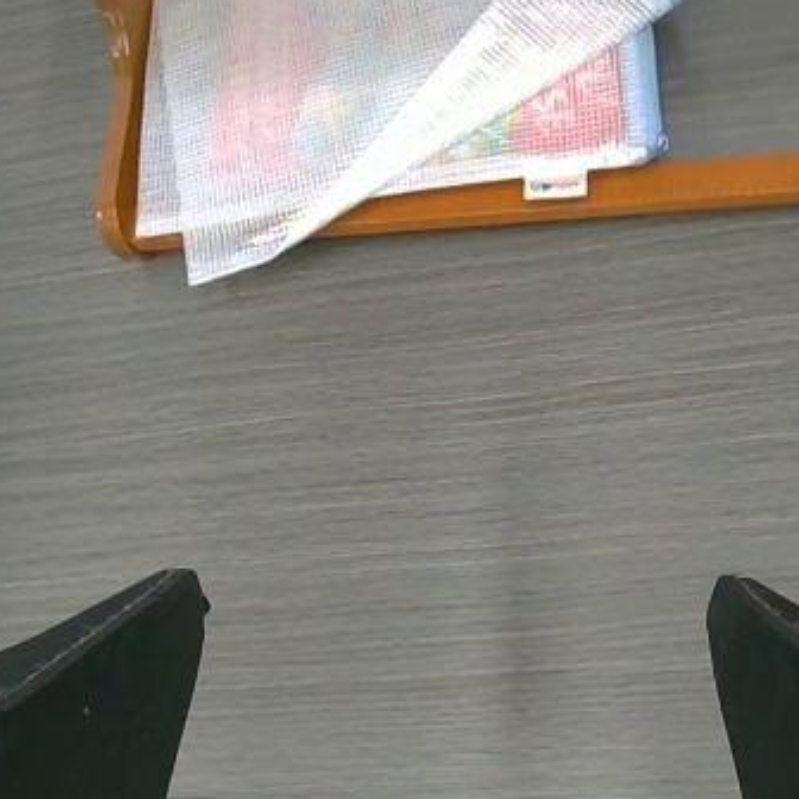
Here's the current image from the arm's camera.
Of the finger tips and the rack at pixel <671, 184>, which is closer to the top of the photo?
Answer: the rack at pixel <671, 184>
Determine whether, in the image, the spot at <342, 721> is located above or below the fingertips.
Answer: below
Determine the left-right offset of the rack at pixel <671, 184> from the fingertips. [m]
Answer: right 0.087
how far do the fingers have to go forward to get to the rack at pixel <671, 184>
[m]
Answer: 0.262
